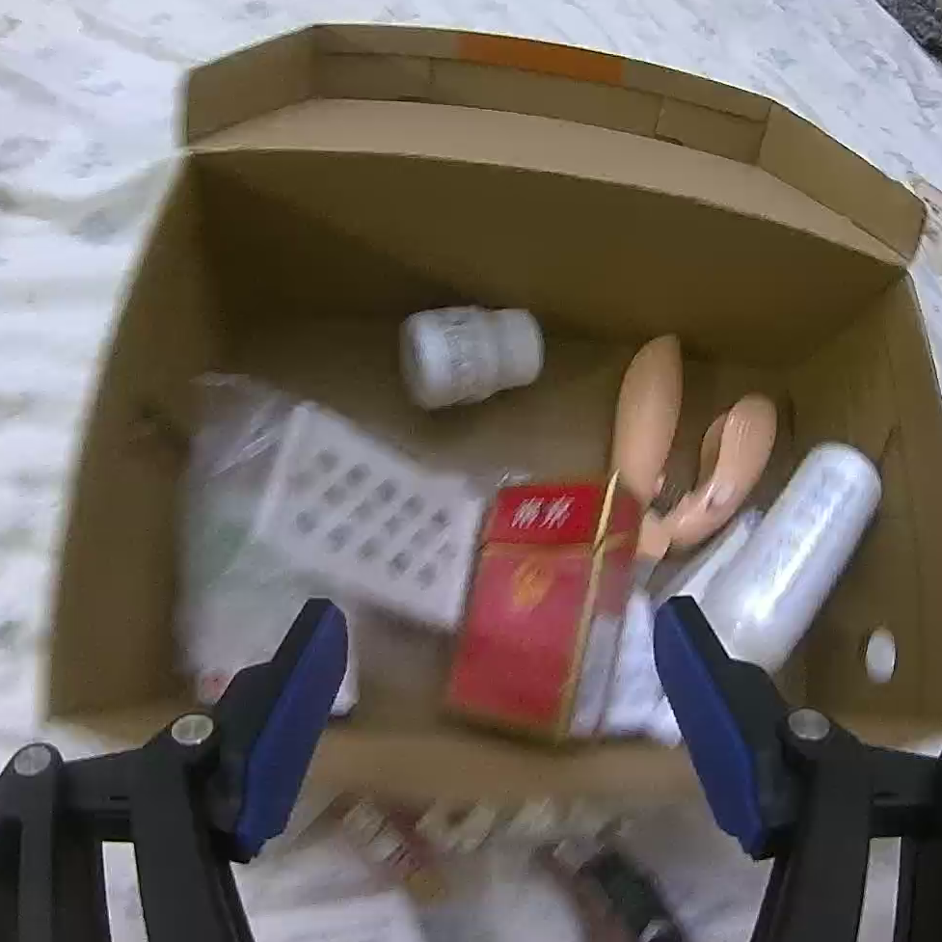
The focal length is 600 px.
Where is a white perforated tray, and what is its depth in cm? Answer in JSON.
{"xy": [368, 525], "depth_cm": 19.4}
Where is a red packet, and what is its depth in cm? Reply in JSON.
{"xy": [547, 612], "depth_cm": 18.6}
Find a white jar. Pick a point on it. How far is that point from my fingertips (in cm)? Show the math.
Where the fingertips would meet: pixel (499, 606), depth: about 13.1 cm
White jar: pixel (470, 357), depth: about 22.5 cm
Ahead = object depth - fingertip depth = 22.5 - 13.1 = 9.4 cm
Right of the fingertips: about -1.1 cm
Down from the fingertips: about -7.1 cm
Total distance = sqrt(ahead^2 + right^2 + down^2) = sqrt(9.4^2 + (-1.1)^2 + (-7.1)^2) = 11.8 cm
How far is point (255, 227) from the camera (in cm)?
19.7
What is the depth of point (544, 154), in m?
0.194
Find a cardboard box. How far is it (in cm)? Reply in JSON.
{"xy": [923, 506], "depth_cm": 18.1}
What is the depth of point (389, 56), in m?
0.287
